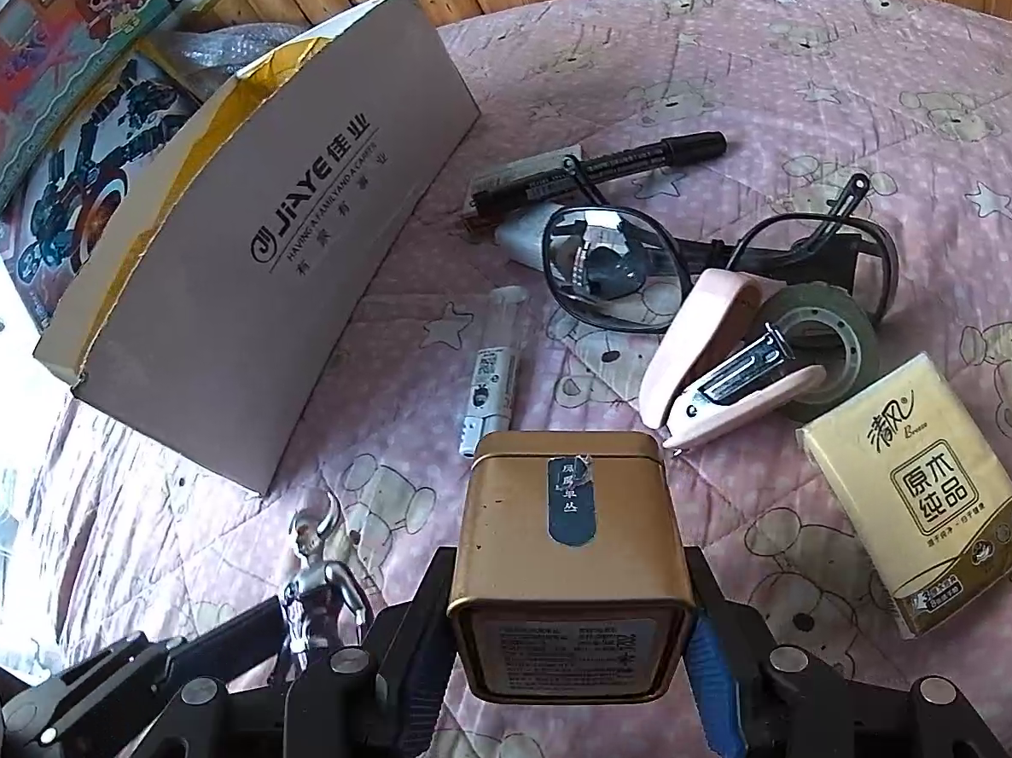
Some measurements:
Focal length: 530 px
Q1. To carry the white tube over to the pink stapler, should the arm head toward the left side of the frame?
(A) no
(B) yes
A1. (A)

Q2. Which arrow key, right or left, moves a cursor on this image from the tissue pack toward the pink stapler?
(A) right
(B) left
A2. (B)

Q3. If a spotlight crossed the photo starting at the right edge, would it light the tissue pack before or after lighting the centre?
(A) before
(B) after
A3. (A)

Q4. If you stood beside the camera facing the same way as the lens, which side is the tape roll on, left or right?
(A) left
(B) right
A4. (B)

